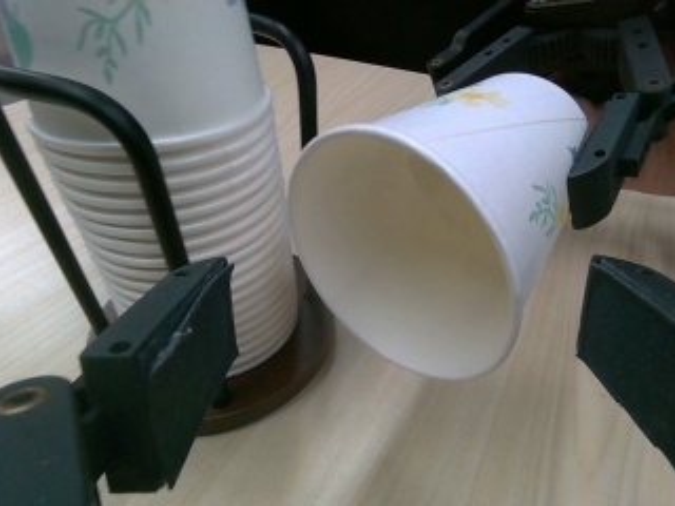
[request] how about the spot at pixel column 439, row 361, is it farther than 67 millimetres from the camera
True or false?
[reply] True.
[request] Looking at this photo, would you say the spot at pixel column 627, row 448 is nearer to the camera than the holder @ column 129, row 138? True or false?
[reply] False.
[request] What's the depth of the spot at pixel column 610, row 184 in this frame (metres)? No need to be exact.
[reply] 0.13 metres.
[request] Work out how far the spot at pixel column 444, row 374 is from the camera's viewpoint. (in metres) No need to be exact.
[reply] 0.12 metres.
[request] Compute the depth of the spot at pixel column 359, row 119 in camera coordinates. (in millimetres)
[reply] 429 millimetres.
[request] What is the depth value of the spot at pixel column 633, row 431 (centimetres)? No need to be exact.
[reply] 18 centimetres.
